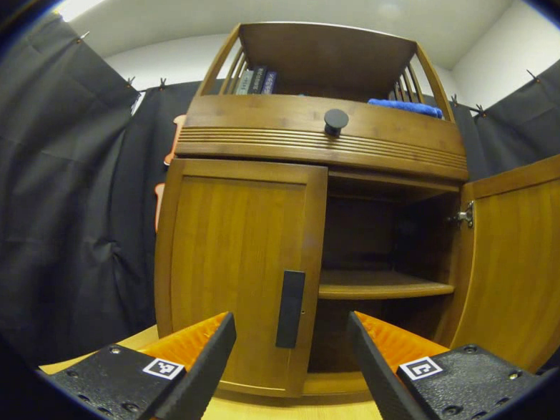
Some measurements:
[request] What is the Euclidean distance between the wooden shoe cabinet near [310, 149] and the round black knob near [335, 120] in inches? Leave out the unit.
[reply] 2.6
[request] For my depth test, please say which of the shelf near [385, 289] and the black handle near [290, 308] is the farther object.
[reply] shelf
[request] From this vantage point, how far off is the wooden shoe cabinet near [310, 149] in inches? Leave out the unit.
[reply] 13.7
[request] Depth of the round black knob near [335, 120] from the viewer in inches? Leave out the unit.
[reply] 12.4
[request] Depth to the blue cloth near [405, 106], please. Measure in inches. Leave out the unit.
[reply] 14.9
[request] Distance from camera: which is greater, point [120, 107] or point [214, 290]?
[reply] point [120, 107]
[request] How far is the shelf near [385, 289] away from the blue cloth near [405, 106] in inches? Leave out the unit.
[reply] 16.3
